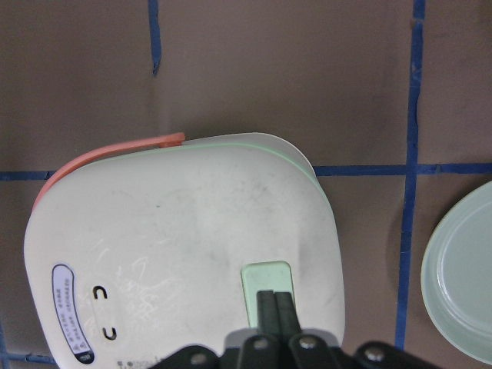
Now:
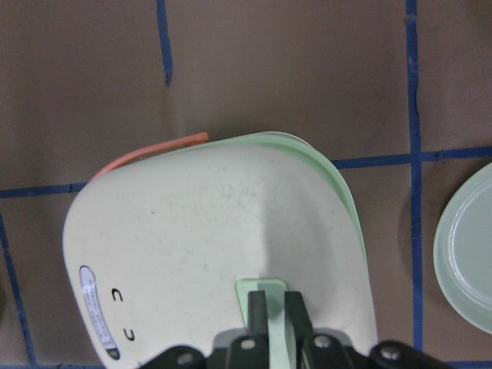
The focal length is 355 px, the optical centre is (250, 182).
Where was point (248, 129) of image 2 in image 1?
[237, 127]
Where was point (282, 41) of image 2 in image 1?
[279, 35]
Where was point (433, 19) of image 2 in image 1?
[441, 24]
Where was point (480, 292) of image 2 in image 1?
[466, 313]
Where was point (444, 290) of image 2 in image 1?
[429, 309]
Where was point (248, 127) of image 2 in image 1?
[238, 125]
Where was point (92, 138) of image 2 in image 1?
[73, 125]
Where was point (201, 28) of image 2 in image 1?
[194, 15]
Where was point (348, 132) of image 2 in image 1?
[342, 138]
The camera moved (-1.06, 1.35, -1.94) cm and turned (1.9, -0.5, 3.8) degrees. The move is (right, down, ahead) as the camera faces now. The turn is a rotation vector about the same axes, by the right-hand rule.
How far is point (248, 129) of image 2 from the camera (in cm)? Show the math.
Match in image 1: (237, 127)
Lens distortion: small
Without the rotation = (237, 127) rotated by (-1.9, 0.5, -3.8) degrees = (237, 140)
Parallax in x = 237 − 248 = -11 px
Pixels from centre = 237 − 250 = -13 px
Depth = (focal length × move right − pixels from centre × move ahead) / parallax = (355 × (-1.06) − (-13) × (-1.94)) / (-11) = (-376.3 − 25.22) / (-11) = -401.52 / (-11) = 36.5 cm
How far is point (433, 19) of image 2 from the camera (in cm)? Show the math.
Match in image 1: (441, 24)
Lens distortion: small
Without the rotation = (441, 24) rotated by (-1.9, 0.5, -3.8) degrees = (432, 25)
Parallax in y = 25 − 19 = 6 px, too small to triangulate
Estimated depth ≈ 33.3 cm
